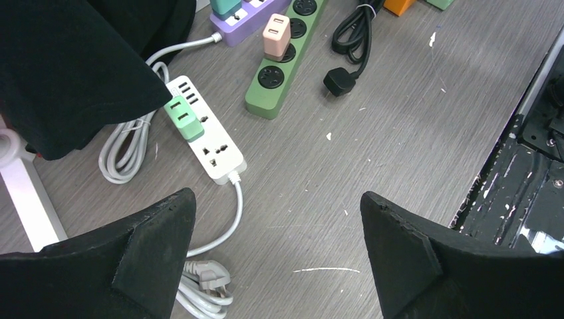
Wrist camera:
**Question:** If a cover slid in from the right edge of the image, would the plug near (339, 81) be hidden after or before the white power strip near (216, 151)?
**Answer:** before

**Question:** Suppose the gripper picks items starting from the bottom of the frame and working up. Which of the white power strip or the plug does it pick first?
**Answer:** the white power strip

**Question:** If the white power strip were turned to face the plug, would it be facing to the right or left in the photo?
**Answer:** right

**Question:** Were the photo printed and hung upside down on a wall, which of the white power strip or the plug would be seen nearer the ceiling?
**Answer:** the white power strip

